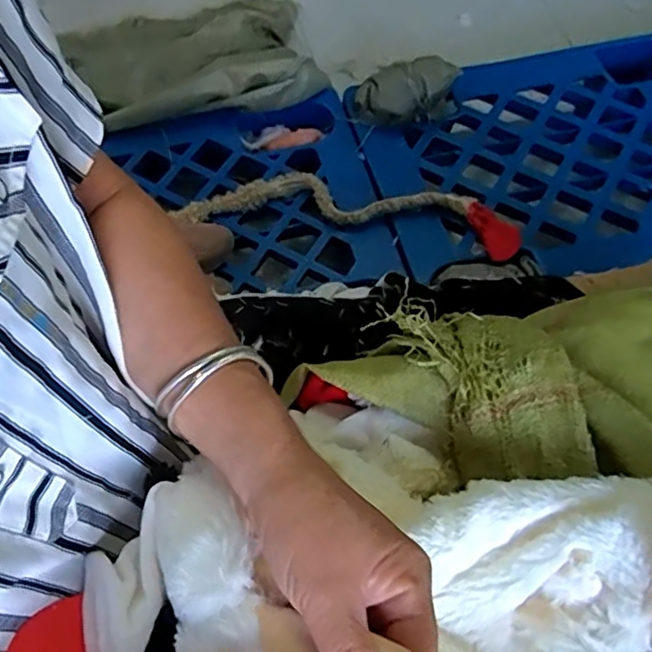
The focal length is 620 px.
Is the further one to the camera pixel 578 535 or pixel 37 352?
pixel 578 535

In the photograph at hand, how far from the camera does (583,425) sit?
440mm

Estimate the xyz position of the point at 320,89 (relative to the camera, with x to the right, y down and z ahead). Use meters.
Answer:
(-0.014, -0.448, 1.225)

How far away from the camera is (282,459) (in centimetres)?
29.0

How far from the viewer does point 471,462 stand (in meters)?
0.477

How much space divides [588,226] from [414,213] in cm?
30.7

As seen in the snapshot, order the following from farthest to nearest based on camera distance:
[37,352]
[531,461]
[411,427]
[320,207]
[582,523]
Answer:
1. [320,207]
2. [411,427]
3. [531,461]
4. [582,523]
5. [37,352]

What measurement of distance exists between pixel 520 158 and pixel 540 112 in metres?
0.128

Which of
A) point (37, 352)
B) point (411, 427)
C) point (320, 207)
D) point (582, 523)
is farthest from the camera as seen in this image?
point (320, 207)

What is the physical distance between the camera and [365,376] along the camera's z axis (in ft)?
1.646

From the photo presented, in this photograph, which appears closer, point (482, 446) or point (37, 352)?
point (37, 352)

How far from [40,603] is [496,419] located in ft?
1.069

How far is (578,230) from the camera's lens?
3.676 feet

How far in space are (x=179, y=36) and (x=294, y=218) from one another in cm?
62.0

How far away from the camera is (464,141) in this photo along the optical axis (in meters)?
1.203

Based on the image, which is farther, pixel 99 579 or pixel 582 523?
pixel 582 523

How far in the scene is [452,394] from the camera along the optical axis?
0.491 metres

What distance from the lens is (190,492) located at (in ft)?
1.091

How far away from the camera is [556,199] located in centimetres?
115.3

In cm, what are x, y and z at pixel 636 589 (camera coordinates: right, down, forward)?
(19.1, 16.4, 38.2)

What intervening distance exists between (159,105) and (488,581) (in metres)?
1.034

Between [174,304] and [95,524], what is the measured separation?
0.132 meters

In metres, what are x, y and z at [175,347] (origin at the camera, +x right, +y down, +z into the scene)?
(-0.083, 0.012, 0.334)
